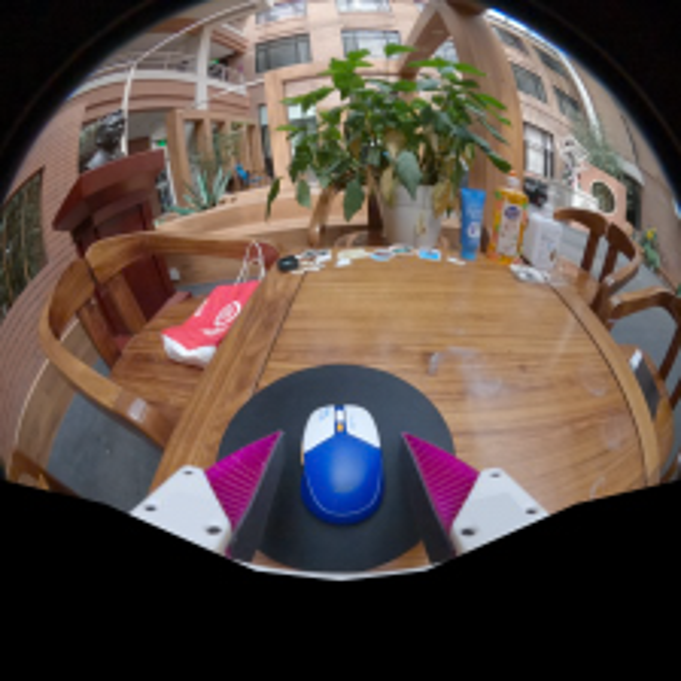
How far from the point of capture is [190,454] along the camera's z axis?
8.48 inches

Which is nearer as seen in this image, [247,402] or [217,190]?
[247,402]

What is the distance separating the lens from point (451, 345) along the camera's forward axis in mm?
314

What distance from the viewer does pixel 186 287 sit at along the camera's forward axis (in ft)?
6.293

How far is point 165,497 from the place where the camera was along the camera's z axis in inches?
2.77

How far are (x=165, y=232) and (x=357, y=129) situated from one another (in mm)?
734

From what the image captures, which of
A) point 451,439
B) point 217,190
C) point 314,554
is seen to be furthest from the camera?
point 217,190

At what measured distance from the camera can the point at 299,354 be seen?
32.2 centimetres

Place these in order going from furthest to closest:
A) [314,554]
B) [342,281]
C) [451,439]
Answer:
[342,281] → [451,439] → [314,554]

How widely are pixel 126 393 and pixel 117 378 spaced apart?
0.422 metres

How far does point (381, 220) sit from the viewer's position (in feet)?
3.956

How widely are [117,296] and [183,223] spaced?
1.643m

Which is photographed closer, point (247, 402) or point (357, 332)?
point (247, 402)

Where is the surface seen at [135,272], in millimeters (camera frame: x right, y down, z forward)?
(-1171, -385, 1132)

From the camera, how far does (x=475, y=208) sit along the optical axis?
44.6 centimetres

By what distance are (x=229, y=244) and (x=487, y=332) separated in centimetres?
71.5

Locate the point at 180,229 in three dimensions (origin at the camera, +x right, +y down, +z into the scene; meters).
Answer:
(-1.419, -0.977, 1.896)

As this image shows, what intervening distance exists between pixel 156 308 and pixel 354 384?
159.6 cm

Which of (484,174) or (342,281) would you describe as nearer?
(342,281)

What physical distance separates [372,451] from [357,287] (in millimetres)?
306

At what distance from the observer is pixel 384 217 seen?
3.095ft

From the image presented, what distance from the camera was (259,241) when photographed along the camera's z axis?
70.6 cm

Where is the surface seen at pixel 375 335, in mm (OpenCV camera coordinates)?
(44, -5, 339)
